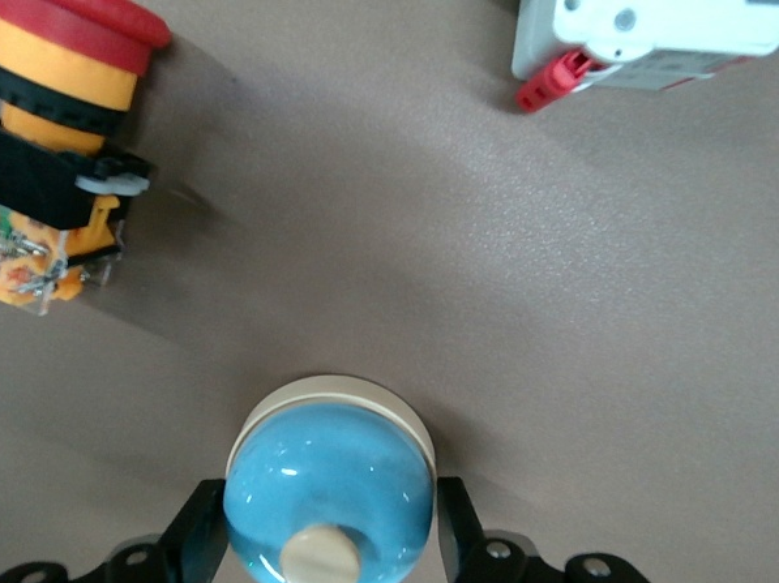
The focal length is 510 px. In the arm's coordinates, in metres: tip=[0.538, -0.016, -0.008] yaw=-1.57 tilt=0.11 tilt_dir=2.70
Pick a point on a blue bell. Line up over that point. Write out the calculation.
Blue bell: at (329, 502)
Where the gripper would land: (331, 498)
Error right in the picture ≈ 0.004 m
Error up in the picture ≈ 0.023 m
Picture right, in the arm's axes = (cos(yaw), sin(yaw)) = (cos(-1.57), sin(-1.57)) = (0.001, -1.000)
Picture up, in the arm's axes = (-sin(yaw), cos(yaw)) = (1.000, 0.001)
Move = error right × picture right + error up × picture up = 0.004 × (0.001, -1.000) + 0.023 × (1.000, 0.001) = (0.023, -0.004) m
Goal = tip + move = (0.538, -0.016) + (0.023, -0.004) = (0.561, -0.020) m
Distance to move = √(0.023² + (-0.004)²) = 0.023 m
Lined up before the move (within 0.02 m)? 0.023 ≥ 0.02, so no
